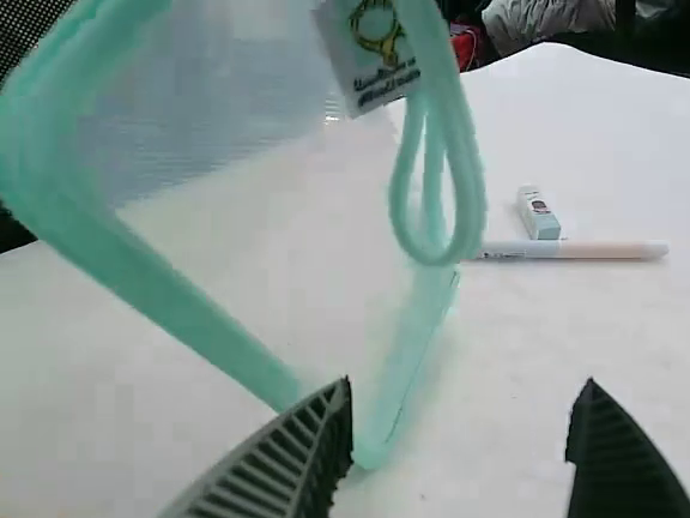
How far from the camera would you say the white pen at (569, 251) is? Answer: 37.4 centimetres
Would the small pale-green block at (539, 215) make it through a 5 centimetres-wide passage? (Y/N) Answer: Y
